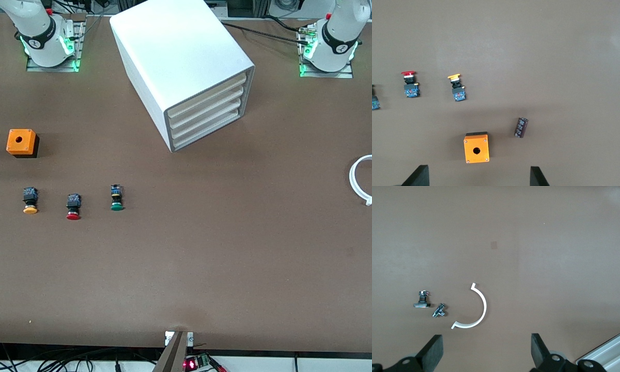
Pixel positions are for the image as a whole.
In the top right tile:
if the hand moves 800 millimetres straight ahead, does it still fall short of the dark component seen at (521, 127)
True or false? Answer: False.
Please estimate how far the orange box seen at (477, 147) lies ahead of the gripper tips along its pointing axis. Answer: 361 millimetres.
Please report the left/right offset of the dark component seen at (521, 127) from the gripper. Answer: Right 107 millimetres.
Is the orange box seen at (477, 147) to your left, gripper-wise? True or false? Answer: True.
